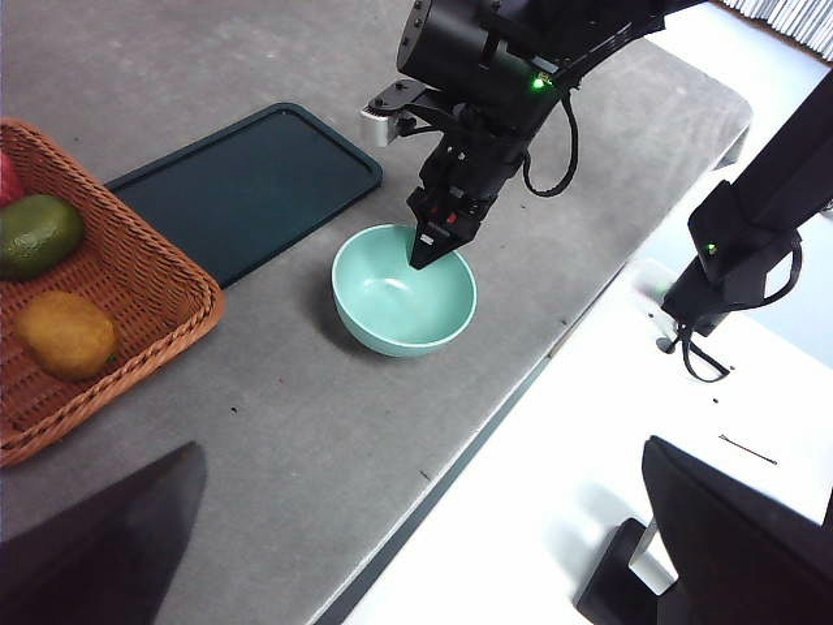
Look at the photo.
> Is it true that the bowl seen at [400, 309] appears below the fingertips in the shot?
No.
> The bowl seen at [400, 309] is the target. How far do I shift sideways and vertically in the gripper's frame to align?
The gripper should go 2.5 centimetres left and 11.7 centimetres down.
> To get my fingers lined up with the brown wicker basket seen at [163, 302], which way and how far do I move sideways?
21.4 centimetres left, more or less.
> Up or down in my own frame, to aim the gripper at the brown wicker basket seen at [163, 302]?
Move down.
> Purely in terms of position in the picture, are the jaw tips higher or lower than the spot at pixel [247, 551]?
In the picture, the jaw tips appear higher than the spot at pixel [247, 551].
